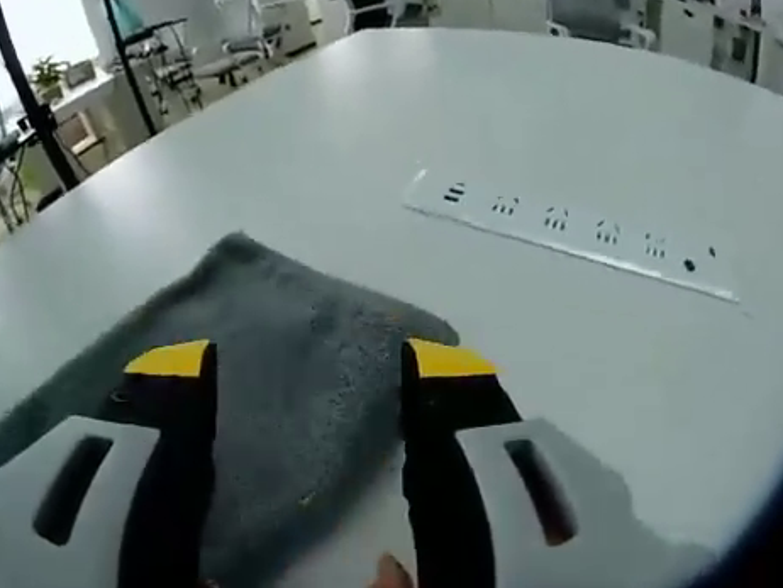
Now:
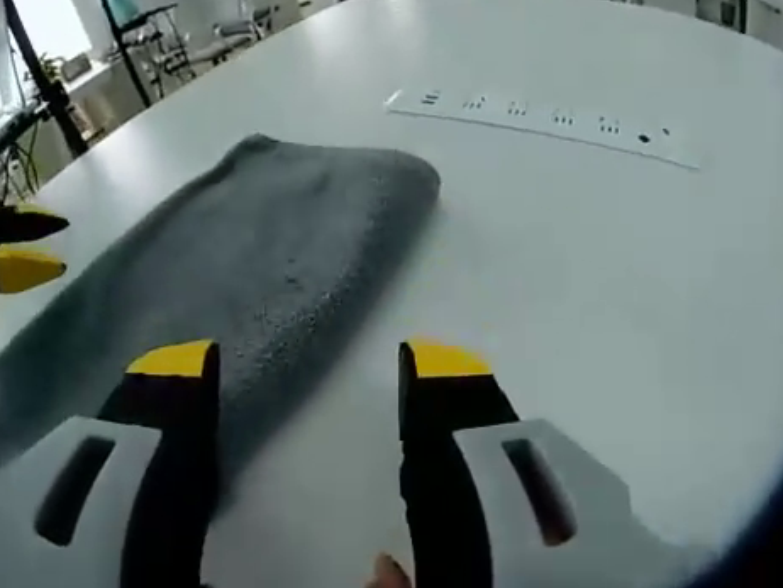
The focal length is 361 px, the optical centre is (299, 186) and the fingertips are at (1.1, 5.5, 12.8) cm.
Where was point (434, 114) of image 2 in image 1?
[458, 218]
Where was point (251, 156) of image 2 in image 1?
[234, 266]
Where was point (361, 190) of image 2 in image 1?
[364, 346]
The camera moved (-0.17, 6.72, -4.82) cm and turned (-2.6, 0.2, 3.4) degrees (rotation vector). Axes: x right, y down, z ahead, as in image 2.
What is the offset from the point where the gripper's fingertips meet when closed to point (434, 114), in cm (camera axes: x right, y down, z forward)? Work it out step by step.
In image 1: (458, 218)
Lens distortion: too large to triangulate
Depth by eye ≈ 29.3 cm
Right of the camera ≈ 11.7 cm
Down from the camera ≈ -6.3 cm
Offset = (right, down, depth) - fingertips = (11.7, -6.3, 29.3) - (1.1, 5.5, 12.8) = (10.6, -11.8, 16.5) cm
Between the fingers? no
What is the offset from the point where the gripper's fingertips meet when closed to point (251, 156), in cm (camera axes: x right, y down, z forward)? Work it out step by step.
In image 1: (234, 266)
Lens distortion: small
Without the rotation = (234, 266) rotated by (2.6, -0.2, -3.4) degrees = (238, 253)
Disparity in y = 253 - 156 = 97 px
Pixels from centre = 253 - 186 = 67 px
Depth = (focal length × move down - pixels from centre × move ahead) / disparity = (361 × 6.72 - 67 × (-4.82)) / 97 = (2425.92 - (-322.94)) / 97 = 2748.86 / 97 = 28.3 cm
Right of the camera = (x - centre x) × depth / focal length = (251 - 299) × 28.3 / 361 = -3.8 cm
Down from the camera = (y - centre y) × depth / focal length = (156 - 186) × 28.3 / 361 = -2.4 cm
Offset = (right, down, depth) - fingertips = (-3.8, -2.4, 28.3) - (1.1, 5.5, 12.8) = (-4.9, -7.9, 15.5) cm
Between the fingers? no
